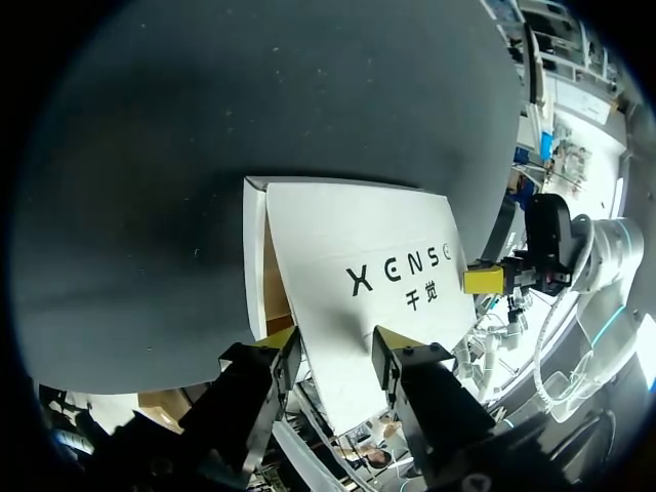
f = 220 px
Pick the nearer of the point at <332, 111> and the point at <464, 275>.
point at <332, 111>
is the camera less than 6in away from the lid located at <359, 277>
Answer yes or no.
Yes
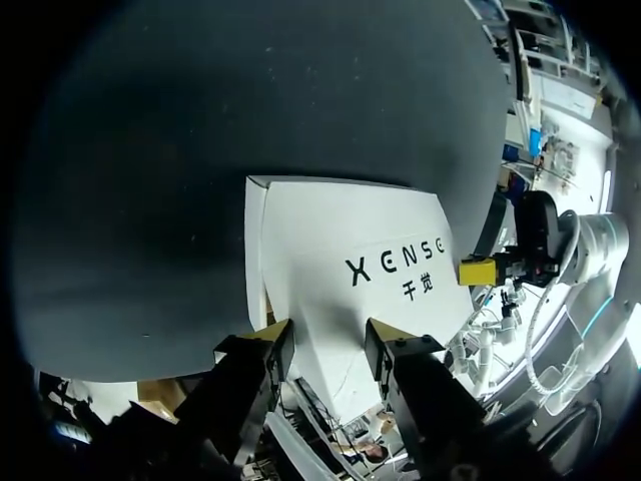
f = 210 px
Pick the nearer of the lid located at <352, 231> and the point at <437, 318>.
lid located at <352, 231>
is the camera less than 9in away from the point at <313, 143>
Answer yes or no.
Yes
